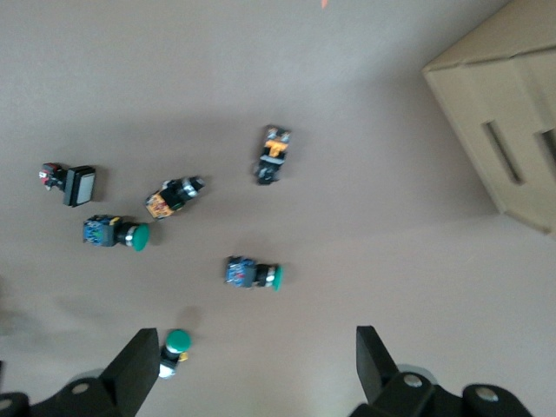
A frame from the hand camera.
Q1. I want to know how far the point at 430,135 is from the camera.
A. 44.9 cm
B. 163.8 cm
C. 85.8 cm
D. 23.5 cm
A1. A.

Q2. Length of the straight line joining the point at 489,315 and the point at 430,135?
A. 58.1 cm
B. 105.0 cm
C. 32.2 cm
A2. C.

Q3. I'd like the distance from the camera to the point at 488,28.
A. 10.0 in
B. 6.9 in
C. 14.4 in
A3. C.

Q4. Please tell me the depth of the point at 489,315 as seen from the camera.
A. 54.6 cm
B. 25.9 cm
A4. A.

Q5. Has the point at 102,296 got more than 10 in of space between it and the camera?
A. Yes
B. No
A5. A.

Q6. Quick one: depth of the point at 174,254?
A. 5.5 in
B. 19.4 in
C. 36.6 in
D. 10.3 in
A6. B.

